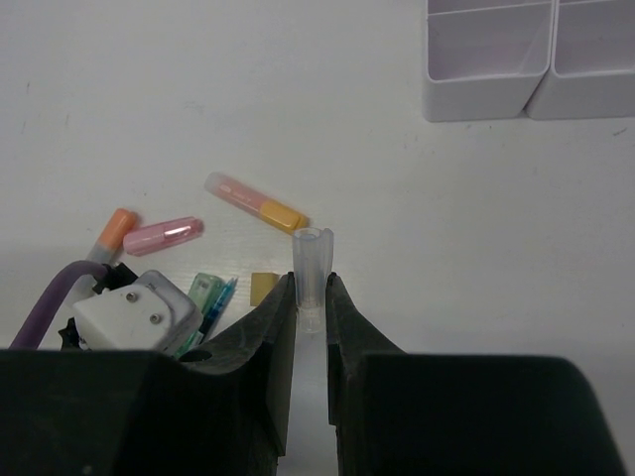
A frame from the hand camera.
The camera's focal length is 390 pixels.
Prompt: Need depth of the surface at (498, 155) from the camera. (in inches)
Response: The surface at (498, 155) sits about 14.4 inches away.

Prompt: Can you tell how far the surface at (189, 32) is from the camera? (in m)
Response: I'd estimate 0.470 meters.

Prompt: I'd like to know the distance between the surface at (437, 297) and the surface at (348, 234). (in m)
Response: 0.100 meters or so.

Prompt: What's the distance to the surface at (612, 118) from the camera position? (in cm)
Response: It's 35.3 centimeters away.

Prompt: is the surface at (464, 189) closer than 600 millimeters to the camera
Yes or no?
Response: Yes

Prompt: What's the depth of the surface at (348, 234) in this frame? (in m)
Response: Depth: 0.377 meters.

